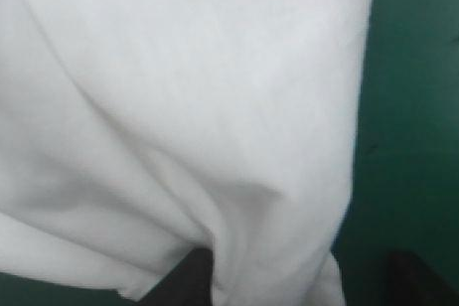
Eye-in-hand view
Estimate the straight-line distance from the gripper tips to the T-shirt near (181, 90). 5.7 centimeters
